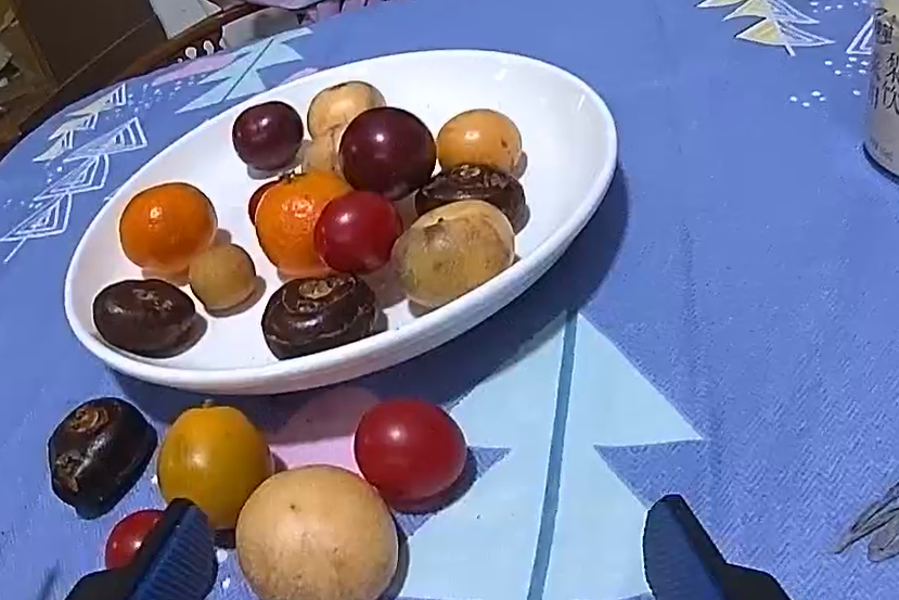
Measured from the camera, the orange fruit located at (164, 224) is 0.281 m away.
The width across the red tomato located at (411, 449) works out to 0.032 m.
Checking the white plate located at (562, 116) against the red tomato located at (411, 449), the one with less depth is the red tomato.
